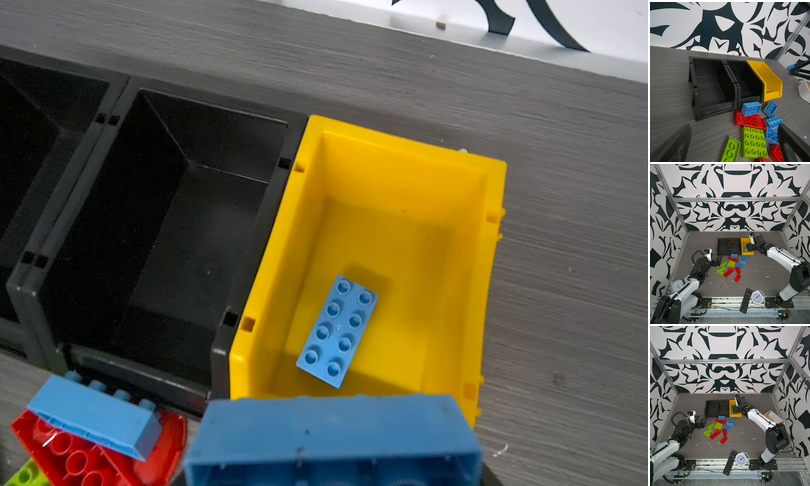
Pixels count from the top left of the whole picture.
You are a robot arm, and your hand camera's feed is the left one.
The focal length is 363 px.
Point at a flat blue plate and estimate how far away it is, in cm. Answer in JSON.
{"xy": [338, 330], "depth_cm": 23.9}
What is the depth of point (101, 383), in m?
0.225
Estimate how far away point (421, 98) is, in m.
0.327
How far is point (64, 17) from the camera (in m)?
0.365
